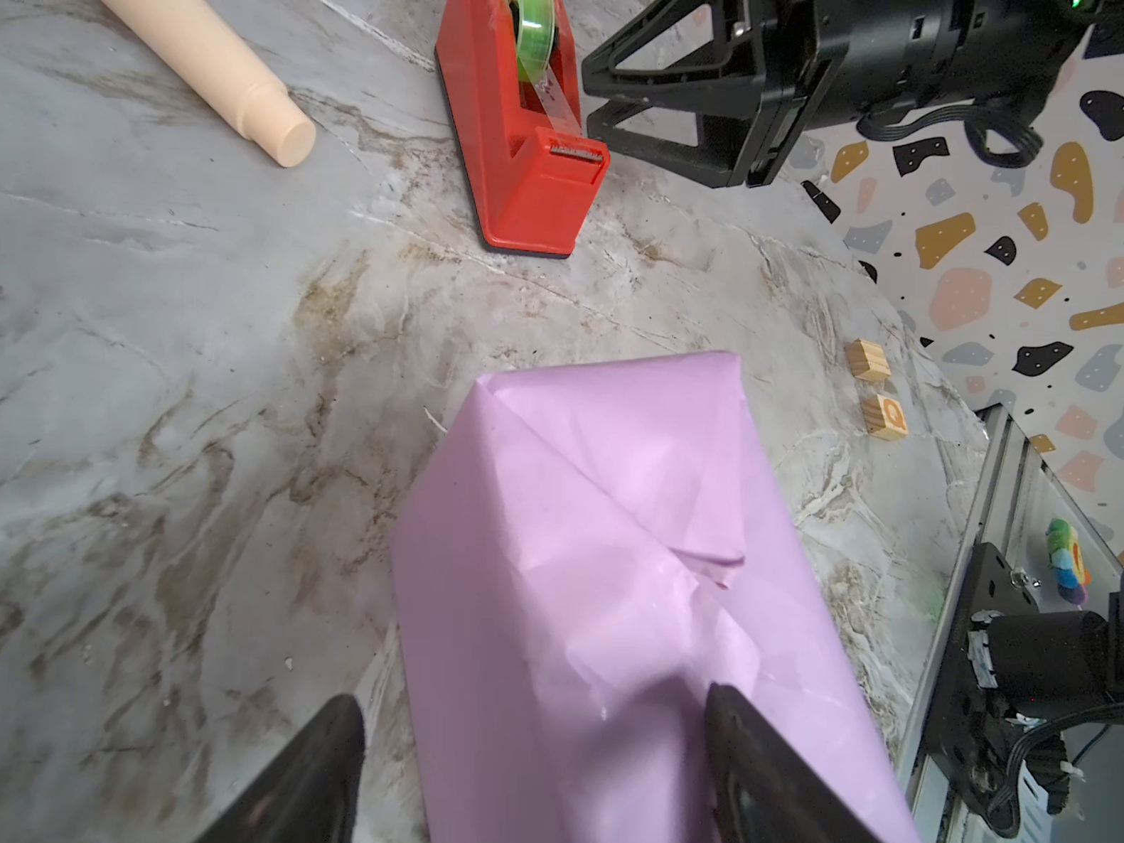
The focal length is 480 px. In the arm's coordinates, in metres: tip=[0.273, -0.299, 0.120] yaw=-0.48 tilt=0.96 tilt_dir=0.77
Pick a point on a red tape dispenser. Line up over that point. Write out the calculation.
Red tape dispenser: pixel (503, 48)
Spot straight below the gripper: (530, 727)
Offset right in the image ≈ 0.004 m
Offset up in the image ≈ 0.293 m
Image right, in the arm's axes = (cos(yaw), sin(yaw)) = (cos(-0.48), sin(-0.48)) = (0.887, -0.462)
Image up, in the arm's axes = (-sin(yaw), cos(yaw)) = (0.462, 0.887)
Move = offset right · image right + offset up · image up = 0.004 · (0.887, -0.462) + 0.293 · (0.462, 0.887) = (0.139, 0.258) m
Goal = tip + move = (0.273, -0.299) + (0.139, 0.258) = (0.412, -0.041) m
Length of the move = √(0.139² + 0.258²) = 0.293 m
Lined up already (within 0.02 m)? 0.293 ≥ 0.02, so no
